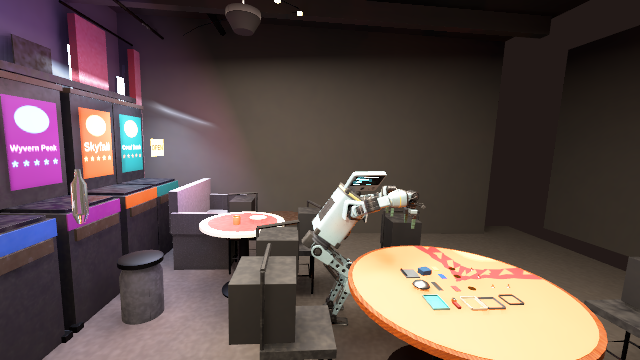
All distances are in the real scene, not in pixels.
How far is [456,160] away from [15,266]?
543.4cm

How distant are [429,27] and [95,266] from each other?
450.1cm

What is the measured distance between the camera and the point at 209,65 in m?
4.318

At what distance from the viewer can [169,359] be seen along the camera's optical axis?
1936 mm

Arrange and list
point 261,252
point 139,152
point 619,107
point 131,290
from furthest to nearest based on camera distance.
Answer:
point 619,107 > point 139,152 > point 131,290 > point 261,252

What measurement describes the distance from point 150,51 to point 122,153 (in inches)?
71.81

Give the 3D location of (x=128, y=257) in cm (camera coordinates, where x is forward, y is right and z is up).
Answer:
(234.1, -163.5, -66.2)

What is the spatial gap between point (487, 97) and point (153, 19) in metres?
5.579

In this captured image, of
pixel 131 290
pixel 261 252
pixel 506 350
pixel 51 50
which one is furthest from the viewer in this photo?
pixel 51 50

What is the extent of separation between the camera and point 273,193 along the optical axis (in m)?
4.668

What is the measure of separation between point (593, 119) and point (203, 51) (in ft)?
21.815

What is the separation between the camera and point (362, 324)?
238.9cm

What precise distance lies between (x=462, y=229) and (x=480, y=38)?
332.0cm

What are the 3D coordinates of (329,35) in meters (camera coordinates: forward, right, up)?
(4.422, 0.153, 2.330)

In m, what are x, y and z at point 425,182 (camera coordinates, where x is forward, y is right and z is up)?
(4.887, 1.880, -0.045)

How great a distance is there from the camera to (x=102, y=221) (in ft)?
7.993

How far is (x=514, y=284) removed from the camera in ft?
5.555

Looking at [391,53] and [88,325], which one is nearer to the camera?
[88,325]

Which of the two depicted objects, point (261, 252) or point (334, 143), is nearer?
point (261, 252)

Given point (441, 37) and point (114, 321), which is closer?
point (114, 321)

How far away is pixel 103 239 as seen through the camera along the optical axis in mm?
2483

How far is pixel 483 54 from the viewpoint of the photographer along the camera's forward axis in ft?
15.376

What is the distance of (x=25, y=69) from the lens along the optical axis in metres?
2.364
